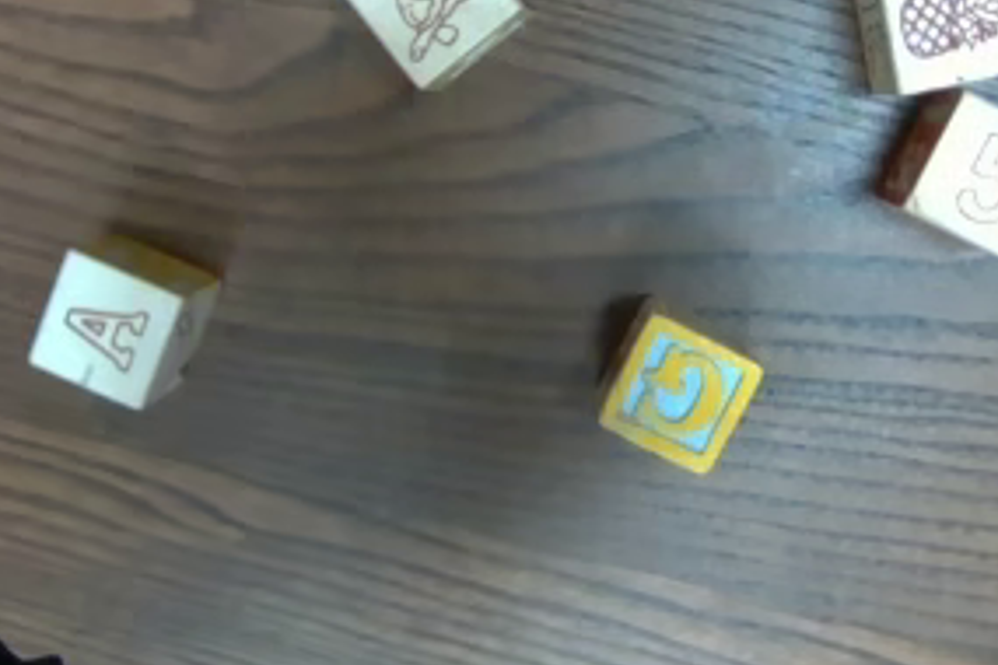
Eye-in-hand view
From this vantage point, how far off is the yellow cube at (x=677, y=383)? I'd estimate 265 millimetres.
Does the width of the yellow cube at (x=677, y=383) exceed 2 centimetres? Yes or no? yes
